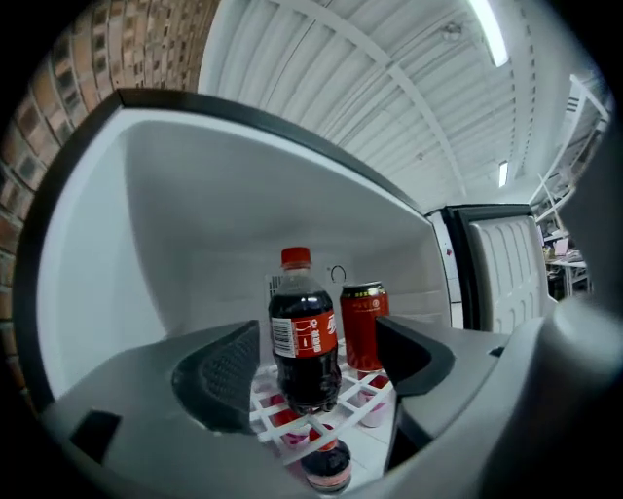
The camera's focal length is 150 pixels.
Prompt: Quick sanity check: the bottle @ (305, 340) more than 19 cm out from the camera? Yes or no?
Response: no

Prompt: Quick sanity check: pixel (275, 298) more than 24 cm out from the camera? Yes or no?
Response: no

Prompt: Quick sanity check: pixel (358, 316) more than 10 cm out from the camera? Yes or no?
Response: yes

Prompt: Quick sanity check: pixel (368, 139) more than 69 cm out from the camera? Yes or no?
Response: yes

